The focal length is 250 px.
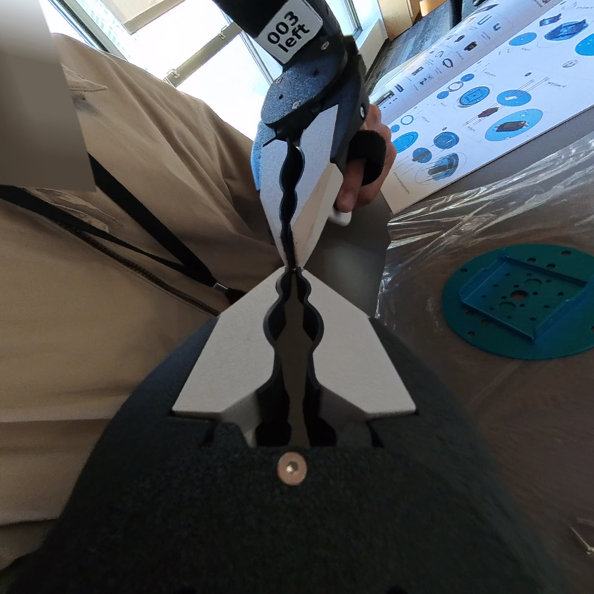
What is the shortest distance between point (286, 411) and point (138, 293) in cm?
16.9

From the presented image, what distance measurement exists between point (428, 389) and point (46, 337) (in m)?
0.25

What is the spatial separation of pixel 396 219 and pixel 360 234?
0.125 ft

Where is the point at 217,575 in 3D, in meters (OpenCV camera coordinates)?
(-0.012, 0.042, 0.038)

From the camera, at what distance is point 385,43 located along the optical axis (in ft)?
11.88

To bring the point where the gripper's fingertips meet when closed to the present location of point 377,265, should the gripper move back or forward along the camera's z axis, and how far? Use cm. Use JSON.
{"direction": "forward", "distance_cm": 8.0}

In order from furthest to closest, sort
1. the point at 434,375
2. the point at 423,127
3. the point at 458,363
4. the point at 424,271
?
the point at 423,127, the point at 424,271, the point at 458,363, the point at 434,375

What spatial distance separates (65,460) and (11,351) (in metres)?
0.09

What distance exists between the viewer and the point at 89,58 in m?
0.24

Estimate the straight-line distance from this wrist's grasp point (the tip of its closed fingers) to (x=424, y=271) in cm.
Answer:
11.2

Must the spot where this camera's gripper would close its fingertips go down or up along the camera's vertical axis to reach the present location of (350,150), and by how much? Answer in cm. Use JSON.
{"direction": "up", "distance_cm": 8.4}

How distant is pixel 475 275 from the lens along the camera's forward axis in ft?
0.53

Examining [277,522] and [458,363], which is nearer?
[277,522]

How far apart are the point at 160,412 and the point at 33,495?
0.20 m

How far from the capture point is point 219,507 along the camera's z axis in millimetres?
44

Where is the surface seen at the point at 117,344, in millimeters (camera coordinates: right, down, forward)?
(-151, 40, 210)

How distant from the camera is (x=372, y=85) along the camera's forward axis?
3005mm

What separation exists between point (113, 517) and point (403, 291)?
0.20 metres

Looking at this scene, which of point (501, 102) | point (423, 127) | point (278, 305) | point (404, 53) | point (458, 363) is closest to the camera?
point (278, 305)

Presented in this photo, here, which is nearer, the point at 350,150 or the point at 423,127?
the point at 350,150

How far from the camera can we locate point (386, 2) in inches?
127.76

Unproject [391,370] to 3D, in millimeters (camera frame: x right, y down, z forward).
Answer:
(28, 22, 75)

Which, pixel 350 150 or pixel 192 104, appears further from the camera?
pixel 192 104

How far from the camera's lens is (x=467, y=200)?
21.3 cm

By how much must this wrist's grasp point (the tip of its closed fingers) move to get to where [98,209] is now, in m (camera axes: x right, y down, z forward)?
(-0.166, -0.058, 0.056)

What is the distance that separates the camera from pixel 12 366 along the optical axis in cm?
16.9

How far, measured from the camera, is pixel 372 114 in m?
0.20
